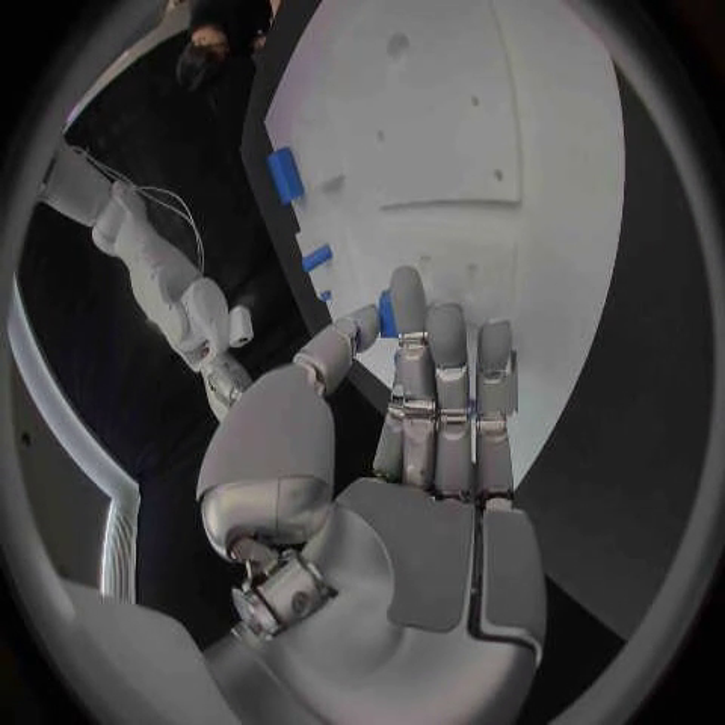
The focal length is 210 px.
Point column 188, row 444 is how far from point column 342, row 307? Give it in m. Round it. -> Roughly 1.44 m in a straight line.
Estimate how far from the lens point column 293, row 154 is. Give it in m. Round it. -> 0.20 m.
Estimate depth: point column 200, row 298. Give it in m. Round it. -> It's roughly 0.25 m from the lens.
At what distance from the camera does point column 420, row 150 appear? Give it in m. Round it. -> About 0.10 m.
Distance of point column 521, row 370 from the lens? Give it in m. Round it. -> 0.12 m, roughly.
